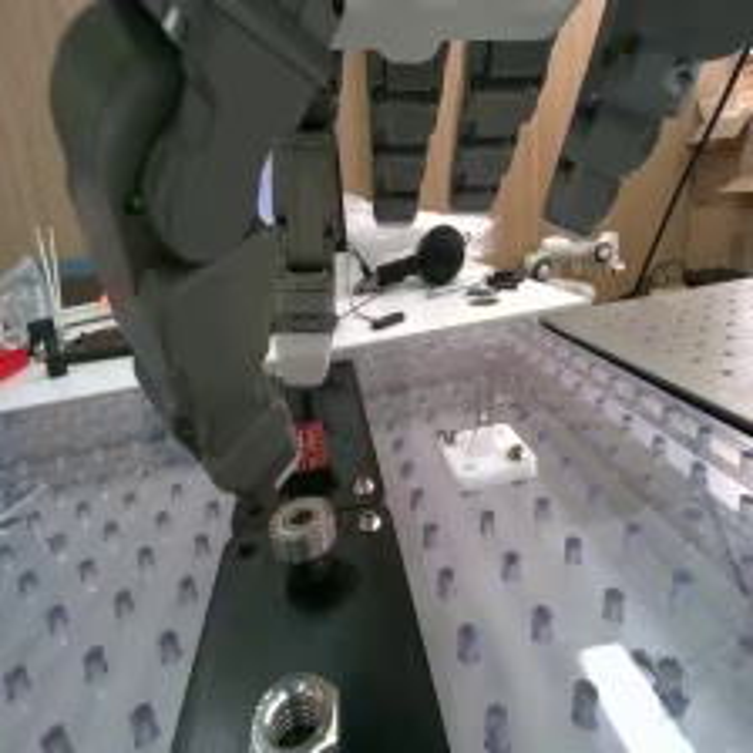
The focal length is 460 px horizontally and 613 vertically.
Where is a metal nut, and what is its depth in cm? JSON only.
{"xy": [297, 714], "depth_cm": 10.3}
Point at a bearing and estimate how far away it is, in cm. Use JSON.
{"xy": [304, 529], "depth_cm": 15.7}
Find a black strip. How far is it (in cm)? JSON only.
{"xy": [344, 647], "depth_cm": 13.6}
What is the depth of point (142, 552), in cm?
20.5
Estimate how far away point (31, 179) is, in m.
2.385
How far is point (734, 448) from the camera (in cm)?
21.2
